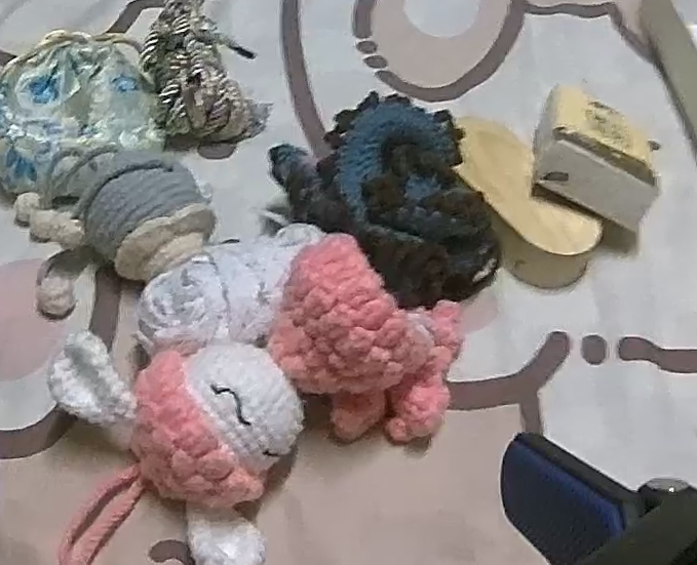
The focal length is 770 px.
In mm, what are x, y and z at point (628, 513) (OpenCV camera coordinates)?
(41, 33, 101)

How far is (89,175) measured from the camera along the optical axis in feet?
1.035

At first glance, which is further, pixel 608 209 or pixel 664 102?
pixel 664 102

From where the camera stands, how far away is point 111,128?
32.8cm

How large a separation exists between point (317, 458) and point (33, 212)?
163 mm

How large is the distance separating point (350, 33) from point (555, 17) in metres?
0.127

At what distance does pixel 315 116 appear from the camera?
0.370 meters

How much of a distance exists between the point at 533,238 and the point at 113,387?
6.93 inches

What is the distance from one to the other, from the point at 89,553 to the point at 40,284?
0.366ft

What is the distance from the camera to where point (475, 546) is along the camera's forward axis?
0.246m

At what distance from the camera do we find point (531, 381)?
0.287 metres

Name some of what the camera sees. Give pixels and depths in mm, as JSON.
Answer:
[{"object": "pink-and-white crochet bunny", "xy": [221, 427], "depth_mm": 222}, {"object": "pink crochet octopus", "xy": [354, 334], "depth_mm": 226}]

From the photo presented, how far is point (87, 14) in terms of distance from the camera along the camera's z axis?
1.368ft

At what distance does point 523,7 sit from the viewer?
433 millimetres

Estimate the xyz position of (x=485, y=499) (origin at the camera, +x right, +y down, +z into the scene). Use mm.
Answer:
(49, 75, 256)

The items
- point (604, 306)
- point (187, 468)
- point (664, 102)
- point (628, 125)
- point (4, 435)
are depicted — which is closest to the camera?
point (187, 468)

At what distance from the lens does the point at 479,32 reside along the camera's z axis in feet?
1.366

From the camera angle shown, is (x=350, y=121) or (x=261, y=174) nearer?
(x=350, y=121)
